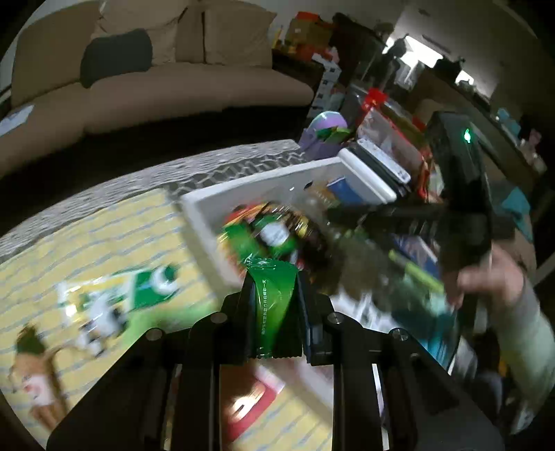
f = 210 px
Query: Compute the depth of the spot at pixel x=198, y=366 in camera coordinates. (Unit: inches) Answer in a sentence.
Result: The camera sees the spot at pixel x=198, y=366 at a depth of 2.1 inches.
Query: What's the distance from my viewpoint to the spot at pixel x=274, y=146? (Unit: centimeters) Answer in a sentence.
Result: The spot at pixel x=274, y=146 sits 53.8 centimeters from the camera.
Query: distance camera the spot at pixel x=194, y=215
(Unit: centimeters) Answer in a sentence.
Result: In this image, the depth of the spot at pixel x=194, y=215 is roughly 20.7 centimeters.
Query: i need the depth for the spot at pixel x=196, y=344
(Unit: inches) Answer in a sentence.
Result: The depth of the spot at pixel x=196, y=344 is 2.5 inches.
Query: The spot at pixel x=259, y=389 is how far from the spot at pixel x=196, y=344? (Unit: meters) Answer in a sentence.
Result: Taking depth into account, the spot at pixel x=196, y=344 and the spot at pixel x=259, y=389 are 0.197 meters apart.
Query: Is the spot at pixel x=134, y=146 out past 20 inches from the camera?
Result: Yes
